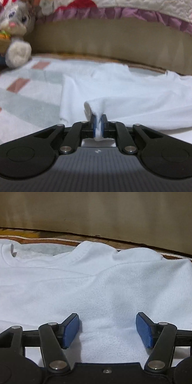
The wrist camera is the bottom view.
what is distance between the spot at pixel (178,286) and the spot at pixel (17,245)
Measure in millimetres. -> 362
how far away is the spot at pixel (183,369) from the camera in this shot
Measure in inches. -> 2
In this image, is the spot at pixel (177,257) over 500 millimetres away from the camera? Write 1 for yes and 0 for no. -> 0
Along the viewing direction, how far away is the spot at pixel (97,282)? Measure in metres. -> 0.18
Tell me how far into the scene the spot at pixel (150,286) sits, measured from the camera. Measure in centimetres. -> 17
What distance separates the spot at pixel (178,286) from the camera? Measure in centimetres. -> 17
